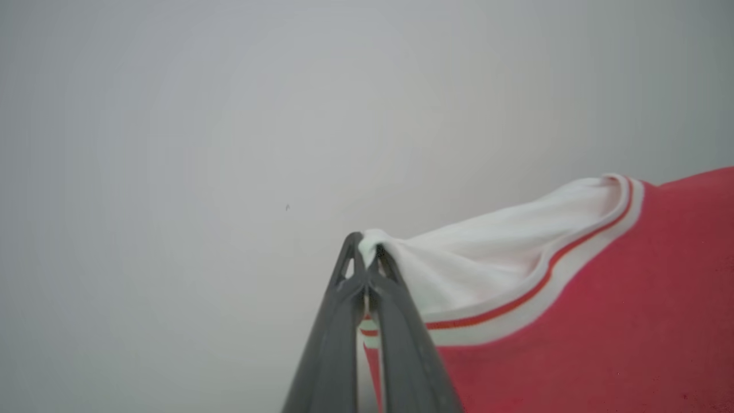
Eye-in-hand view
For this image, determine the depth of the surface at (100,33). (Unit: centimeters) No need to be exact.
Approximately 30cm.
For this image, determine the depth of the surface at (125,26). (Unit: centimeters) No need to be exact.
Approximately 30cm.
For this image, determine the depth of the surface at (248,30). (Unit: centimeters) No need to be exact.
Approximately 32cm.
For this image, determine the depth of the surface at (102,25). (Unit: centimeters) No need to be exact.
Approximately 30cm.
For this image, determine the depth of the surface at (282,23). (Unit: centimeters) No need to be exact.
Approximately 33cm.
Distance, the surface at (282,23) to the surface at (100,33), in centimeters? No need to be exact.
Approximately 20cm.
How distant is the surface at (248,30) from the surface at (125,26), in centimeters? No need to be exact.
Approximately 13cm.
